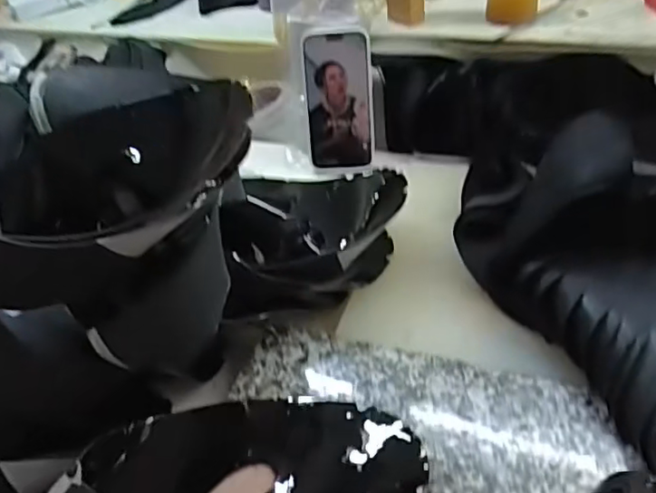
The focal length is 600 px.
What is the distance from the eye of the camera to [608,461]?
0.40 metres

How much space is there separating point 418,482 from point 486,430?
0.07m

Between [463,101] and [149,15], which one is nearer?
[463,101]

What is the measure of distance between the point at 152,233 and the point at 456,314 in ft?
0.90

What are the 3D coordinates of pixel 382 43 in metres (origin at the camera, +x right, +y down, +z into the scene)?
(0.075, -0.278, 0.816)

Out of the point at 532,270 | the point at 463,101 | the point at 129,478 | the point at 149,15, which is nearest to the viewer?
the point at 129,478

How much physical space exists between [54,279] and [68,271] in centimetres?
1.4

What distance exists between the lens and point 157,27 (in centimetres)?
98.2

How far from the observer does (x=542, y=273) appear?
473 millimetres

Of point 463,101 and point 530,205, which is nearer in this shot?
point 530,205

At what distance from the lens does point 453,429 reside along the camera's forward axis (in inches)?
17.21

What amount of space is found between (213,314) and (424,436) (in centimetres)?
17.8

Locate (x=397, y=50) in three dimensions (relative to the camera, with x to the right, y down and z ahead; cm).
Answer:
(9.2, -26.0, 79.1)

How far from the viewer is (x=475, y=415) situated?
1.458 feet

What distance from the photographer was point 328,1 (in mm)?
729

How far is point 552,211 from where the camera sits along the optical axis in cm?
46.8

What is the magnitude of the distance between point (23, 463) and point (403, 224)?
0.39 metres

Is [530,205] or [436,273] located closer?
[530,205]

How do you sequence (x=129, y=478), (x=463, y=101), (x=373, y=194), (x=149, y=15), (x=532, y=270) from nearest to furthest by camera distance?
(x=129, y=478) < (x=532, y=270) < (x=373, y=194) < (x=463, y=101) < (x=149, y=15)

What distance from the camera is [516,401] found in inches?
17.65

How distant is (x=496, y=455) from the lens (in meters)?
0.42

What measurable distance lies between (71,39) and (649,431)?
3.415 feet

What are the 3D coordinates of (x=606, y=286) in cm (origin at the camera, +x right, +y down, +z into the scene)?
(21.1, 3.1, 45.3)
